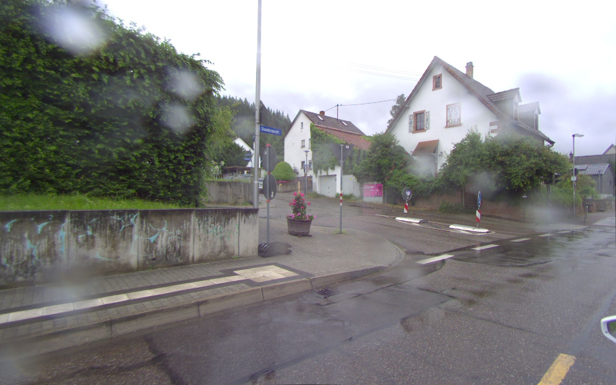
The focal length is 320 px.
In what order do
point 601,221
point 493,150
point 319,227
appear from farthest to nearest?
point 601,221 → point 493,150 → point 319,227

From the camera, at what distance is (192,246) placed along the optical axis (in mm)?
6339

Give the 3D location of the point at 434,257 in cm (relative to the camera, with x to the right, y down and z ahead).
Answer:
(308, 148, 784)

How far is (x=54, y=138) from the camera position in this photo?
21.3 feet

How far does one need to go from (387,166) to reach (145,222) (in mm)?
21866

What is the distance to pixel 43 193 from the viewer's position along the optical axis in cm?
634

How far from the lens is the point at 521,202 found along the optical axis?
19.0 meters

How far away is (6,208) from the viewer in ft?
15.9

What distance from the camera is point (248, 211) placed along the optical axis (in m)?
7.15

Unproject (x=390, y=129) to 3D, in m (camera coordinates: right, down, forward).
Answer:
(7.00, -5.50, 27.56)

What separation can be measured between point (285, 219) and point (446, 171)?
567 inches

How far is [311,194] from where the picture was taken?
30944 mm

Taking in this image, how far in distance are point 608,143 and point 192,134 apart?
92.8 meters

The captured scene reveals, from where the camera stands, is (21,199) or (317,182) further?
(317,182)

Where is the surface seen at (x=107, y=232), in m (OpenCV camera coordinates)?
(-3.44, 0.62, 5.36)

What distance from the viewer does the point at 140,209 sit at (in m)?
5.74

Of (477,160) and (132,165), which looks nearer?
(132,165)

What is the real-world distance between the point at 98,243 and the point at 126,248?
0.43 metres

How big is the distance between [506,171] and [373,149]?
10492 mm

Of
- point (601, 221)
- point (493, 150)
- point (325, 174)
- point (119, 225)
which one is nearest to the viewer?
point (119, 225)

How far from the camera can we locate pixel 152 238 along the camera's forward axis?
586 centimetres

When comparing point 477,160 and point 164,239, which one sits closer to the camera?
point 164,239

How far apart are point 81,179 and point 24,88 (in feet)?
6.48
